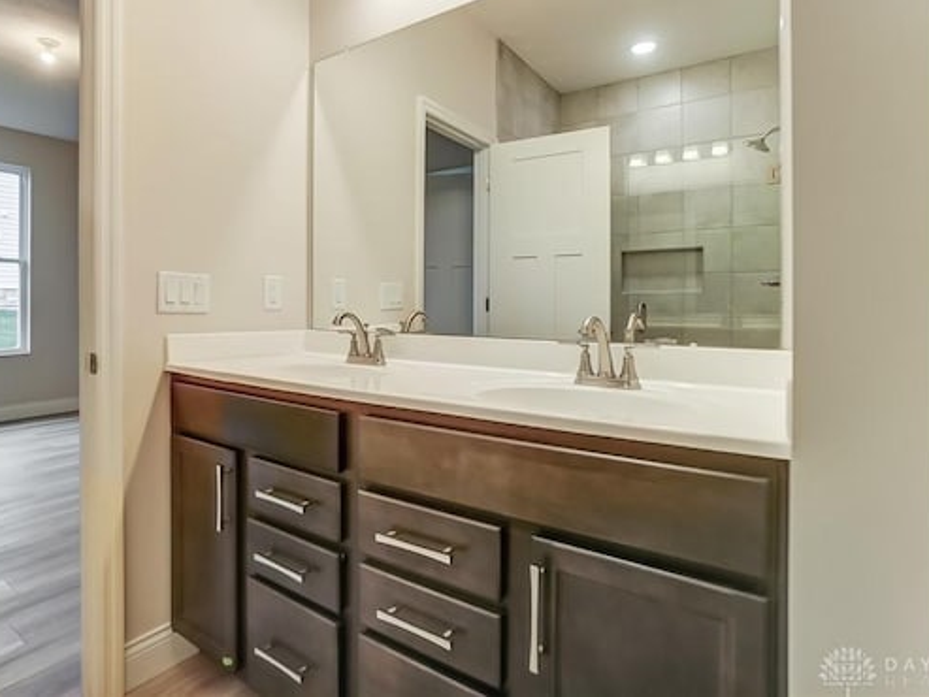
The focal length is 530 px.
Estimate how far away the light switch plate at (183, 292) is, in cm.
160.4
